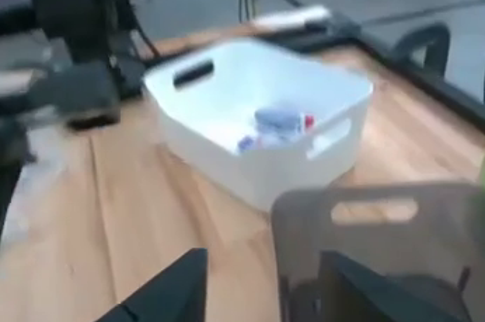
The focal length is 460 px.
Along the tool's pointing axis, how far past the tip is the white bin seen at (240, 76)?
400 mm.
